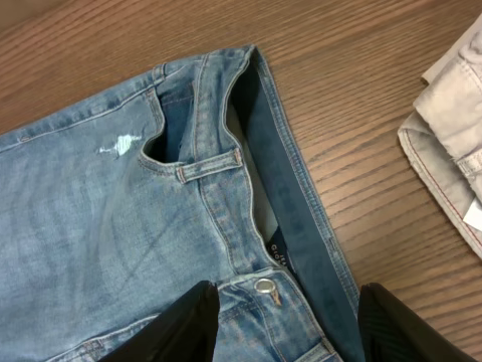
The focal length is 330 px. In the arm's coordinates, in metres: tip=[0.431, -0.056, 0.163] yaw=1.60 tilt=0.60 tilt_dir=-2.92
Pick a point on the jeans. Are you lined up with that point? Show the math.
Jeans: pixel (116, 187)
Where the gripper would land if lowered straight down: (314, 256)
Gap right in the image ~ -0.176 m
Gap up in the image ~ 0.057 m
Image right, in the arm's axes = (cos(yaw), sin(yaw)) = (cos(1.60), sin(1.60)) = (-0.029, 1.000)
Image up, in the arm's axes = (-sin(yaw), cos(yaw)) = (-1.000, -0.029)
Move = gap right * image right + gap up * image up = -0.176 * (-0.029, 1.000) + 0.057 * (-1.000, -0.029) = (-0.052, -0.178) m
Goal = tip + move = (0.431, -0.056) + (-0.052, -0.178) = (0.379, -0.234) m
Length of the move = sqrt((-0.052)**2 + (-0.178)**2) = 0.185 m
Lined up (within 0.02 m)? 0.185 >= 0.02, so no
